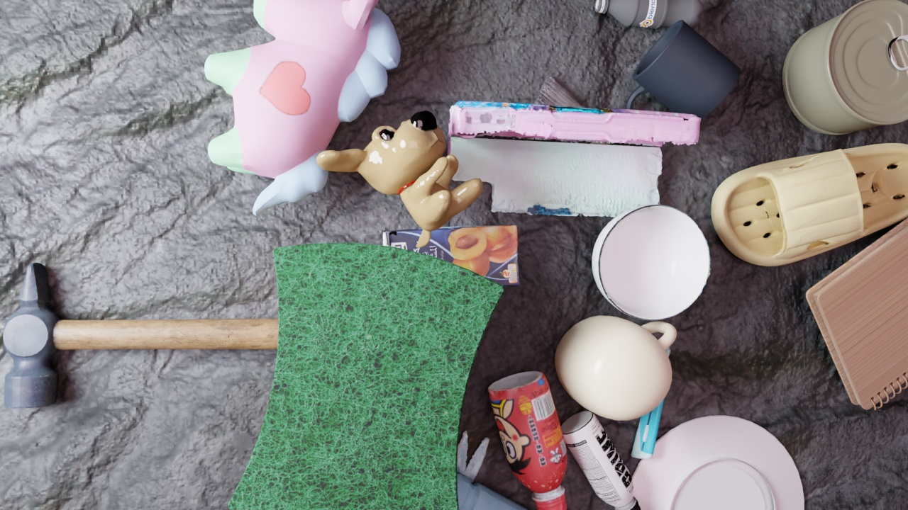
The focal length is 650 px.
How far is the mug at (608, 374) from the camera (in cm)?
63.8
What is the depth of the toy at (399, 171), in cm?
58.5
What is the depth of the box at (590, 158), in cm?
63.0
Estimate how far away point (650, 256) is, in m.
0.63
